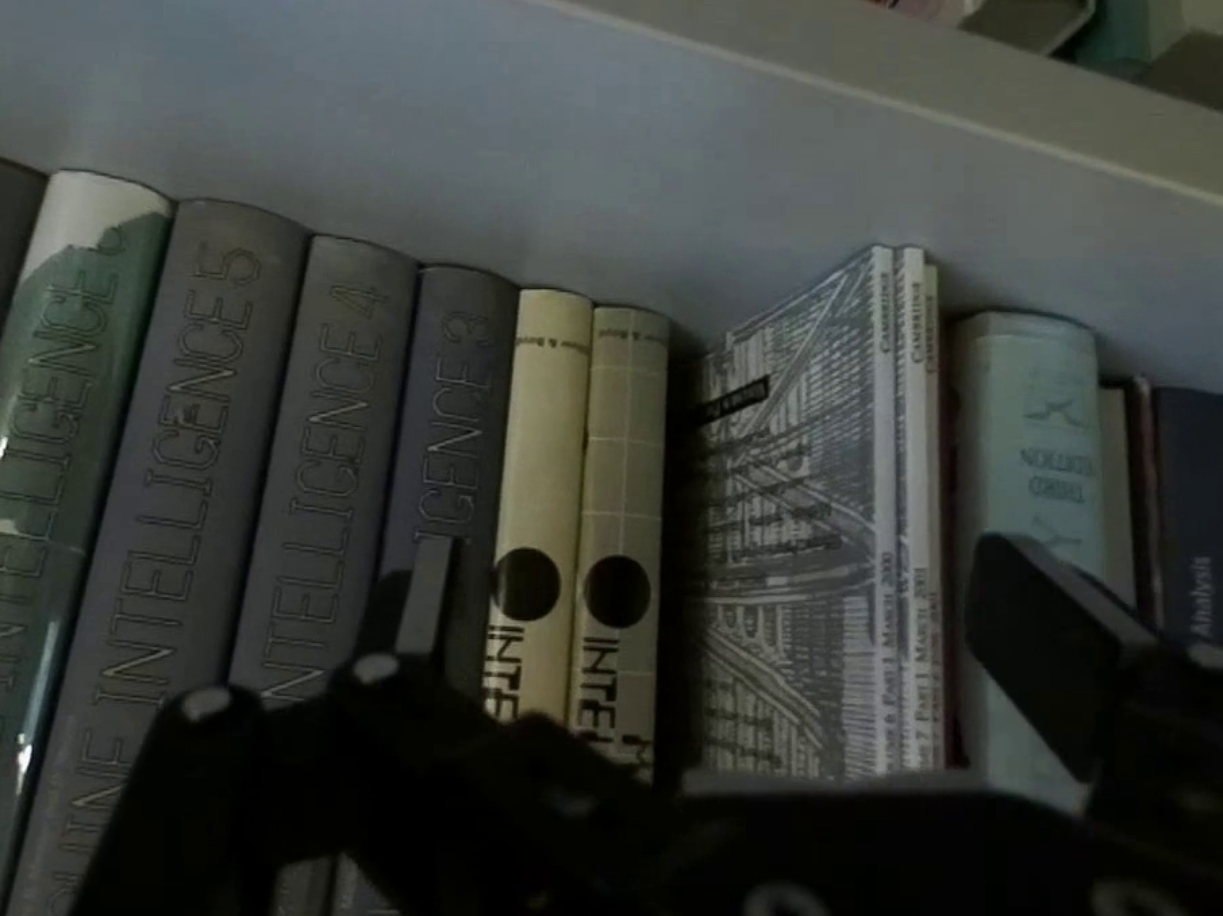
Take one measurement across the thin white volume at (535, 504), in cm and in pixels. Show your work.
Actual span ≈ 2.6 cm
Edges: (501, 502), (578, 508)
Span in the image = √((578 − 501)² + (508 − 502)²) = 77 px
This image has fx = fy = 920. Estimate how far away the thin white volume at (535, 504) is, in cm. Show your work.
Depth = focal length × actual span / span in the image = 920 × 2.6 / 77 = 31.1 cm
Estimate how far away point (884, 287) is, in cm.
25.4
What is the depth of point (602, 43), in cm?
19.3
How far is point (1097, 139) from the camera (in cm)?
20.7
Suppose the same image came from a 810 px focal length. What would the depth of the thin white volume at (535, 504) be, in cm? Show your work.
Depth = focal length × actual span / span in the image = 810 × 2.6 / 77 = 27.4 cm
